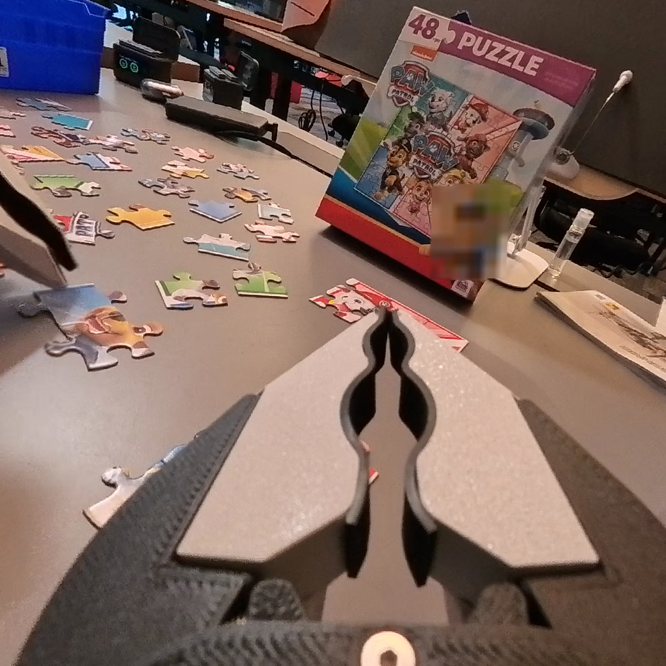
Q: distance between the point at (47, 164) and the point at (200, 385)?
A: 97 millimetres
B: 314 millimetres
C: 174 millimetres
D: 54 millimetres
=> B
Measured from the camera, is the point at (124, 172) farther than the point at (600, 230)?
A: No
B: Yes
=> A
Determine whether the point at (660, 316) or the point at (161, 229) is closer to the camera.
A: the point at (161, 229)
B: the point at (660, 316)
=> A
whether the point at (47, 164) is farther from the viewer than the point at (112, 145)
A: Yes
B: No
=> B
Find the depth of the point at (200, 385).
A: 56 millimetres
B: 527 millimetres
C: 250 millimetres
D: 118 millimetres
=> C
